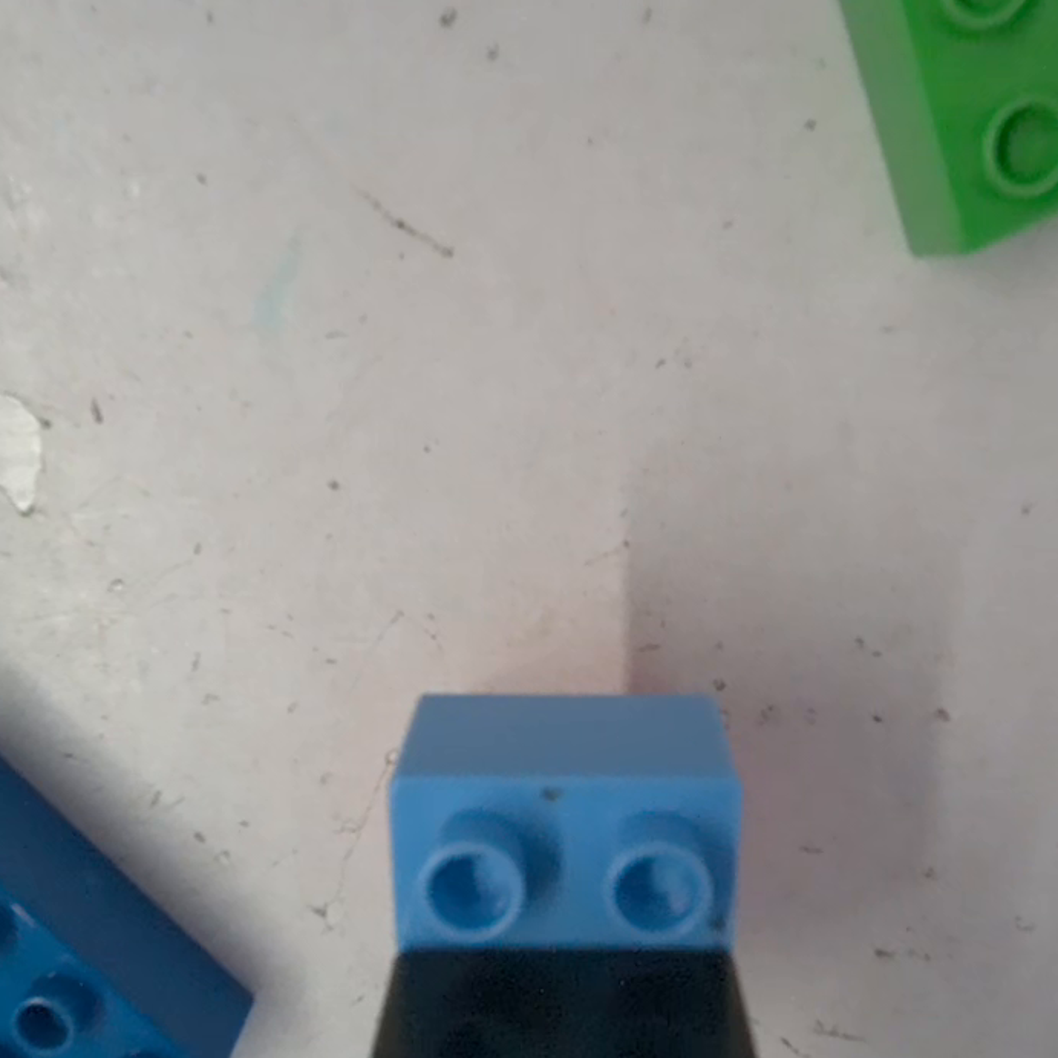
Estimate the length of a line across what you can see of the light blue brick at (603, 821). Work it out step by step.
Physical size ≈ 3.1 cm
Edges: (391, 823), (740, 821)
Apparent size = sqrt((740 - 391)^2 + (823 - 821)^2) = 349 px
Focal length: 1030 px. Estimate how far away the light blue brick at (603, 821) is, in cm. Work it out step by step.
Depth = focal length * physical size / apparent size = 1030 * 3.1 / 349 = 9.1 cm
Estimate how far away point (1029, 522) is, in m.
0.141
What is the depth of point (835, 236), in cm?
13.0
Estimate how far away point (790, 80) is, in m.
0.125
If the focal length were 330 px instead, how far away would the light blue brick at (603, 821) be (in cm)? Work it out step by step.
Depth = focal length * physical size / apparent size = 330 * 3.1 / 349 = 2.9 cm
